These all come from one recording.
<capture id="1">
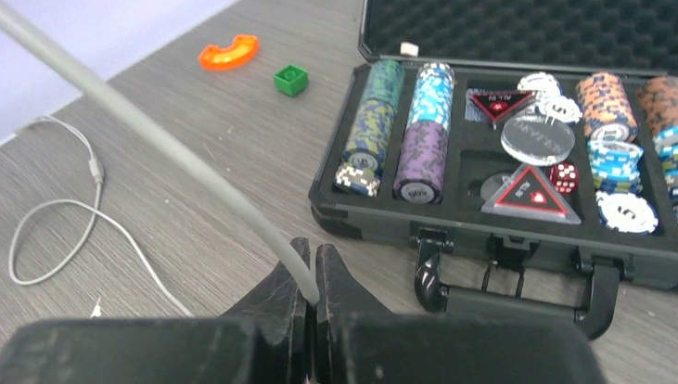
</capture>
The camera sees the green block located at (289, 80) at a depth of 0.508m.
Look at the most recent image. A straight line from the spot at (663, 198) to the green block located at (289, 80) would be 0.394m long.
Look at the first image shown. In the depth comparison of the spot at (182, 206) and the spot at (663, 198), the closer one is the spot at (663, 198).
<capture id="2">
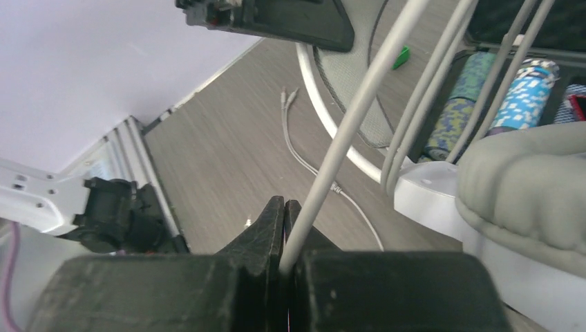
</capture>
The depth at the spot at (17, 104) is 0.537m.
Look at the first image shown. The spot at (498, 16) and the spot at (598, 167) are 0.204m apart.
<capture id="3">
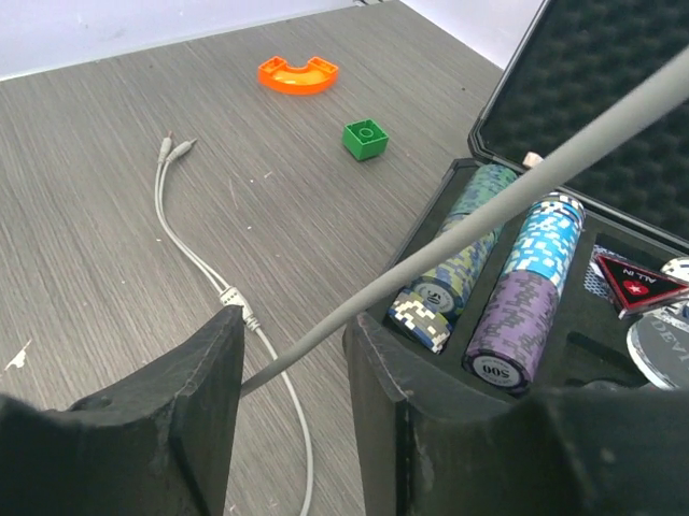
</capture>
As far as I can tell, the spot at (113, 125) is 0.429m from the camera.
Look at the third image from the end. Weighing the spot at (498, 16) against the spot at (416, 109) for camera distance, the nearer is the spot at (416, 109).
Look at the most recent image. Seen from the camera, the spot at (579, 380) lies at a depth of 0.301m.
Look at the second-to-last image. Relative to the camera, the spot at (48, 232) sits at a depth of 0.344m.
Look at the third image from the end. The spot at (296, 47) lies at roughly 0.590m from the camera.
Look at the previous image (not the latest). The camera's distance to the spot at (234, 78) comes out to 0.594m.
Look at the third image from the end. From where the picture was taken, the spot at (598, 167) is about 0.344m away.
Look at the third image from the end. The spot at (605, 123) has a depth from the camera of 0.355m.
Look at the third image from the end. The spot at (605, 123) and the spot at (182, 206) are 0.403m apart.
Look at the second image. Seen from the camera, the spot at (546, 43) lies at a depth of 0.339m.
